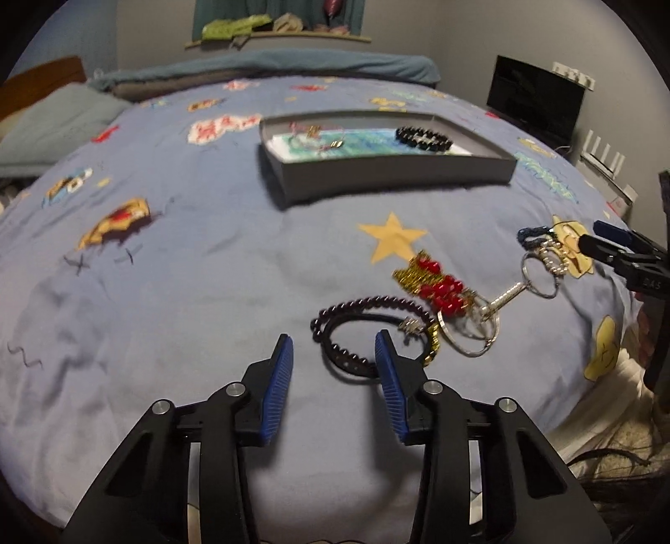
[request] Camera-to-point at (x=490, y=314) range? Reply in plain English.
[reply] 156 mm from the camera.
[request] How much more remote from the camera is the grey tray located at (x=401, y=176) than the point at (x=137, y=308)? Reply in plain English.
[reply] My estimate is 92 mm.
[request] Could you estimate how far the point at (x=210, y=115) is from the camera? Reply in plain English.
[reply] Maybe 429 mm.
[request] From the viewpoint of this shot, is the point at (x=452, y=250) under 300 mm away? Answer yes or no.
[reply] yes
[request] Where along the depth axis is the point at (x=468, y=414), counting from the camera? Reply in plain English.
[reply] 65 mm or so.
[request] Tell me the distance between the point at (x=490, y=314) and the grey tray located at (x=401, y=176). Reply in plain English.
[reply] The distance is about 139 mm.
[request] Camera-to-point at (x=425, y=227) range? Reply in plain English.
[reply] I'd say 193 mm.
